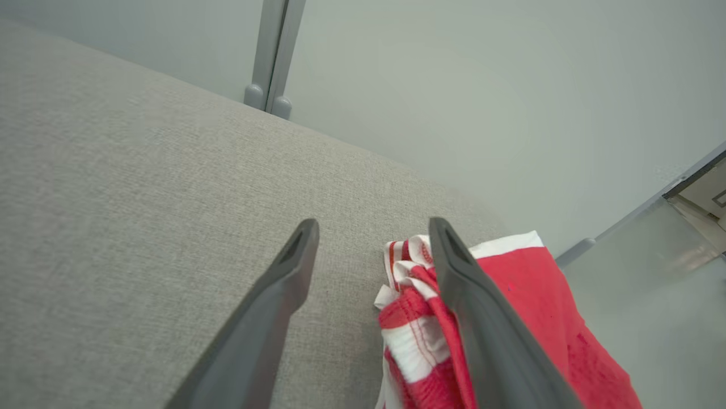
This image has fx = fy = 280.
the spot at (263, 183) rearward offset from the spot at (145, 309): 0.102 meters
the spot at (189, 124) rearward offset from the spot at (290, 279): 0.183 meters
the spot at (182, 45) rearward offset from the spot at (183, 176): 0.366 meters
